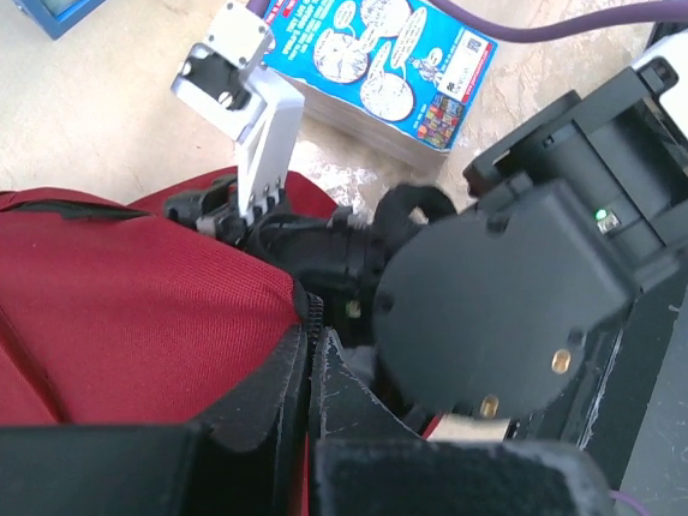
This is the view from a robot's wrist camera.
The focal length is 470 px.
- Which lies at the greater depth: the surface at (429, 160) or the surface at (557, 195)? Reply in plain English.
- The surface at (429, 160) is farther.
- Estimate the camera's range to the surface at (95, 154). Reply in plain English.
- Its depth is about 40.6 cm.
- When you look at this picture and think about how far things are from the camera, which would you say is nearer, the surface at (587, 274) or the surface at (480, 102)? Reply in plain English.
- The surface at (587, 274), by the look of it.
